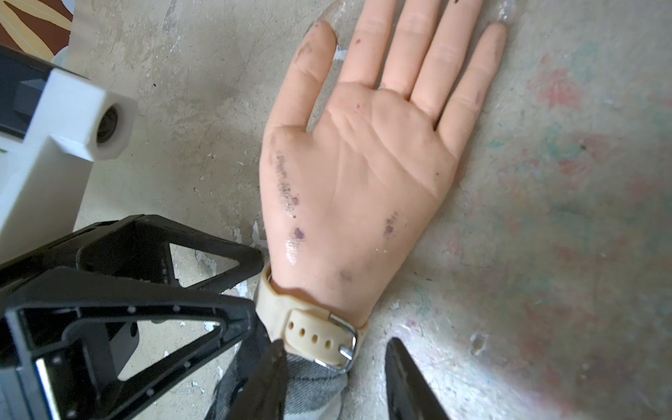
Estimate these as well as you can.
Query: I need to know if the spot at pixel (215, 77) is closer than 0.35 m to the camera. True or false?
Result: true
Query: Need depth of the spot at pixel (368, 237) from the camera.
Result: ~0.120 m
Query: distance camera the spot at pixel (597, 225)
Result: ~0.106 m
